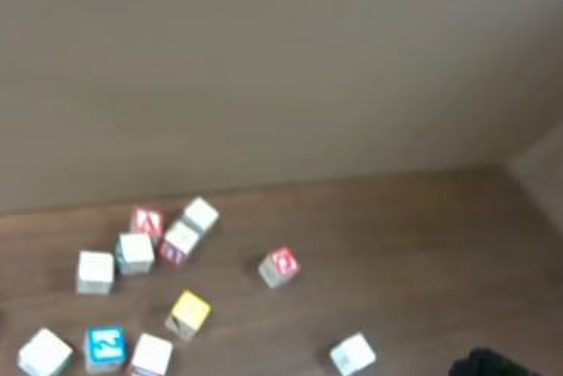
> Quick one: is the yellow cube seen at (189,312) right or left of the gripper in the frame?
Left
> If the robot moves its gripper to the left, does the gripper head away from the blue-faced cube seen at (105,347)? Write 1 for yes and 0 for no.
0
